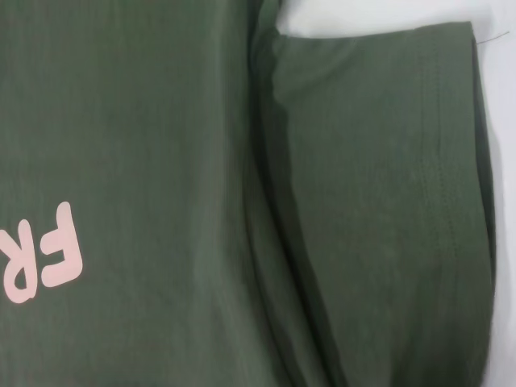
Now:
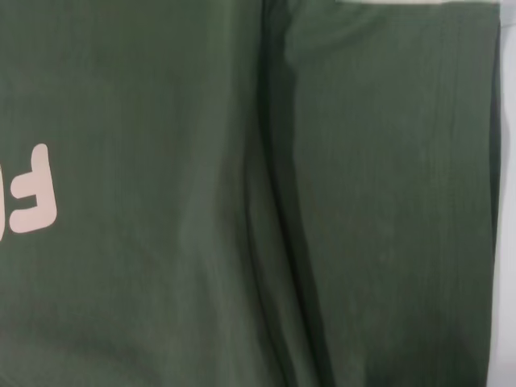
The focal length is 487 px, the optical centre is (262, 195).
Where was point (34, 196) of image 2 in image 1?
[61, 251]
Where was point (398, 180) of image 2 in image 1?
[393, 202]
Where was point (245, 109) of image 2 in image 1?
[240, 150]
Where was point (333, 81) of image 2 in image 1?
[321, 114]
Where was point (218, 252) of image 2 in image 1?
[228, 289]
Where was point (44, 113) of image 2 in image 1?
[65, 173]
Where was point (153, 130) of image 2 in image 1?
[162, 178]
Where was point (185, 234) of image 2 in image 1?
[198, 274]
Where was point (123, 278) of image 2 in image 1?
[146, 322]
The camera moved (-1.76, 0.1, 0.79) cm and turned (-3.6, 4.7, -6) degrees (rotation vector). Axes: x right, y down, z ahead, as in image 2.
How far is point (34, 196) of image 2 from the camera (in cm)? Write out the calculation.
Same point in image 1: (61, 251)
Lens distortion: small
Without the rotation = (61, 251) rotated by (3.6, -4.7, 6) degrees = (10, 198)
Parallax in x = 10 - 34 = -24 px
Pixels from centre = 10 - 262 = -252 px
Depth = (focal length · move right - pixels from centre · move ahead) / parallax = (487 · (-1.76) - (-252) · 0.79) / (-24) = (-857.12 - (-199.08)) / (-24) = -658.04 / (-24) = 27.4 cm
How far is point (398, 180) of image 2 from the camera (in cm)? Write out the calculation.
Same point in image 1: (393, 202)
Lens distortion: small
Without the rotation = (393, 202) rotated by (3.6, -4.7, 6) degrees = (351, 183)
Parallax in x = 351 - 398 = -47 px
Pixels from centre = 351 - 262 = 89 px
Depth = (focal length · move right - pixels from centre · move ahead) / parallax = (487 · (-1.76) - 89 · 0.79) / (-47) = (-857.12 - 70.31) / (-47) = -927.43 / (-47) = 19.7 cm
